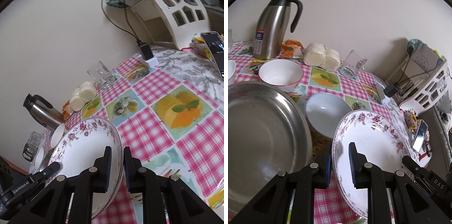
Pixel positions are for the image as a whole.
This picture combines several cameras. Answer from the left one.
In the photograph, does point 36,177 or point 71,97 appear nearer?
point 36,177

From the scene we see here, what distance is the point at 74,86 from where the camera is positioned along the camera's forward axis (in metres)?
0.639

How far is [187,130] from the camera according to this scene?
0.539 ft

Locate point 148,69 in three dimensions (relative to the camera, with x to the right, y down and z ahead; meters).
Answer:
(0.138, -0.166, 0.370)

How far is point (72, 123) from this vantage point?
471mm

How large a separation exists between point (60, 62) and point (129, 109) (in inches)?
20.73

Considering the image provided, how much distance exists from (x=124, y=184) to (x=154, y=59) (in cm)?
41.5

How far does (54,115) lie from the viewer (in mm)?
521

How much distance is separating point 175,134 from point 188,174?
0.276 ft

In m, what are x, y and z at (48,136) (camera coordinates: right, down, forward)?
(-0.447, 0.160, 0.634)

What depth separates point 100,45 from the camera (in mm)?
532

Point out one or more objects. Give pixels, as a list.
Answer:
- phone (220, 55)

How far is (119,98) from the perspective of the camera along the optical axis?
0.363 meters

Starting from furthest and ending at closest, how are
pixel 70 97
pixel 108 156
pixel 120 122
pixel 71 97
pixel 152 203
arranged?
pixel 70 97 > pixel 71 97 > pixel 120 122 > pixel 108 156 > pixel 152 203

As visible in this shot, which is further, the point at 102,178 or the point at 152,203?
the point at 102,178

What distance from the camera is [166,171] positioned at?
146 millimetres

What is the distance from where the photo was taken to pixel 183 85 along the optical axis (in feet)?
0.750

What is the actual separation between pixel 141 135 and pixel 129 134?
32 millimetres
